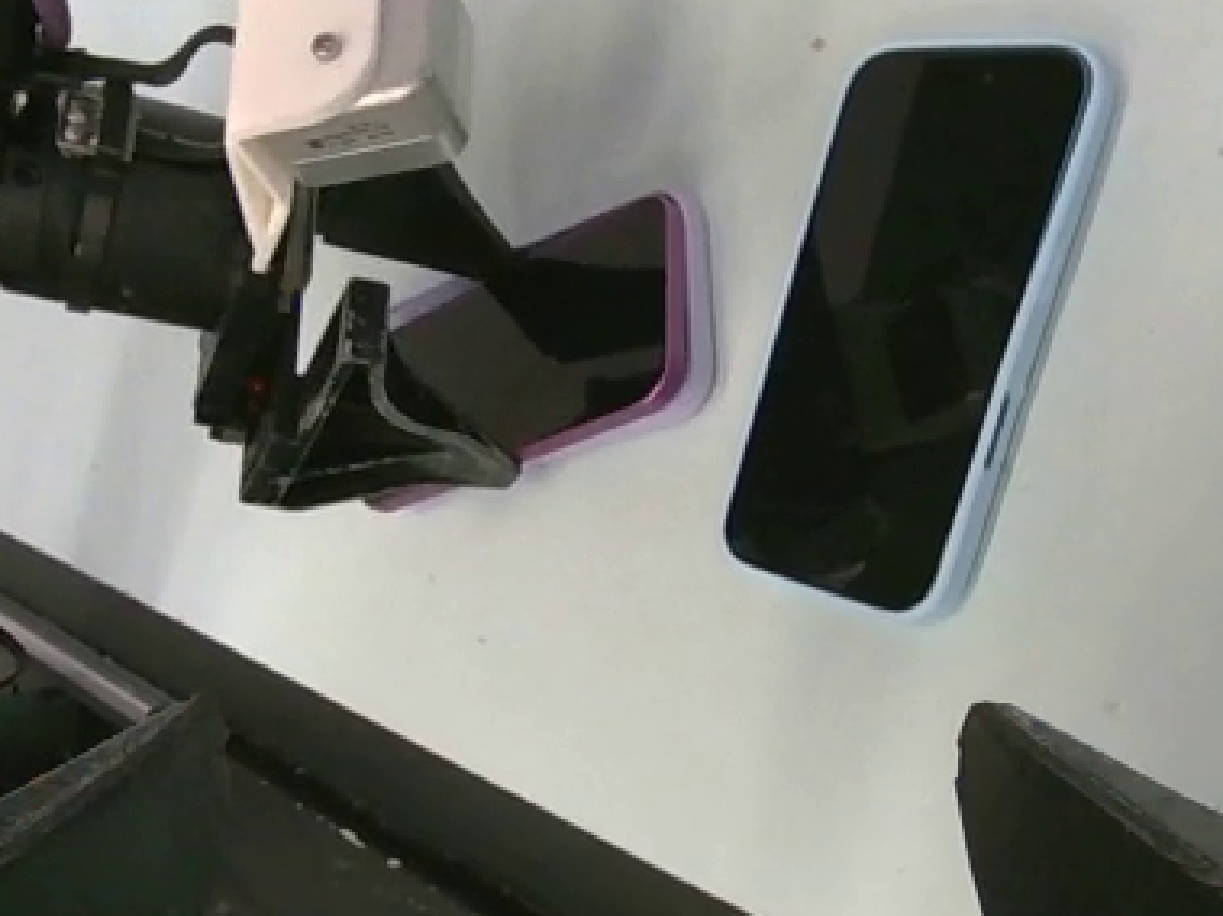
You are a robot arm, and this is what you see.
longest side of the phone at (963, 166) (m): 0.147
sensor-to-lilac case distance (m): 0.382
